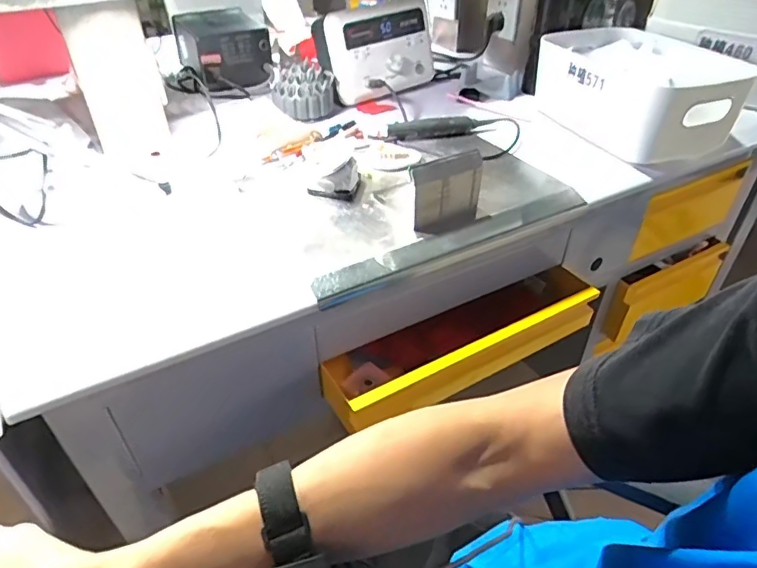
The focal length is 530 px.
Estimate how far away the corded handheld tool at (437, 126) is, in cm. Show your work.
Opposite edges: (386, 131), (475, 125)
True size across the view ≈ 14.1 cm
Apparent size = sqrt((475 - 386)^2 + (131 - 125)^2) = 89 px
Distance = focal length * true size / apparent size = 530 * 14.1 / 89 = 84.0 cm
